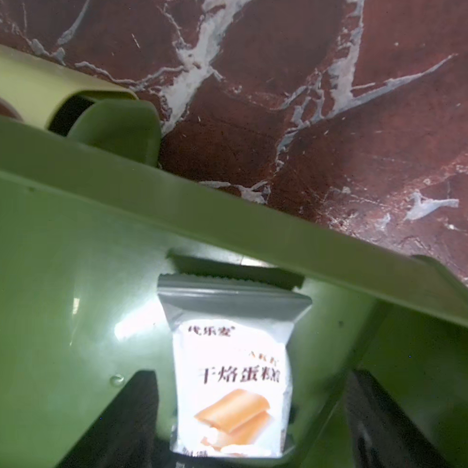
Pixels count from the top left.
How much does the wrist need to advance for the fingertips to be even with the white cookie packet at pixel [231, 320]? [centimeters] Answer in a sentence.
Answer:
The forward offset of the white cookie packet at pixel [231, 320] from the gripper's fingertips along the tool axis is 2.6 centimeters.
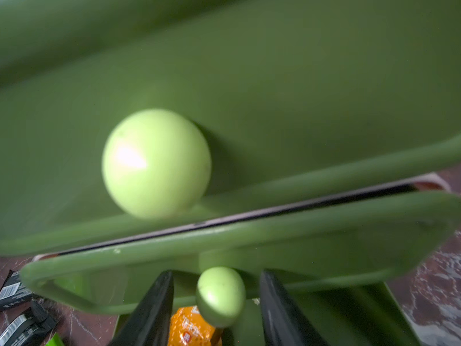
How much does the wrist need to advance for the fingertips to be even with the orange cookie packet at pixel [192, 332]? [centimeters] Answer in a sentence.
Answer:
The forward offset of the orange cookie packet at pixel [192, 332] from the gripper's fingertips along the tool axis is 2.3 centimeters.
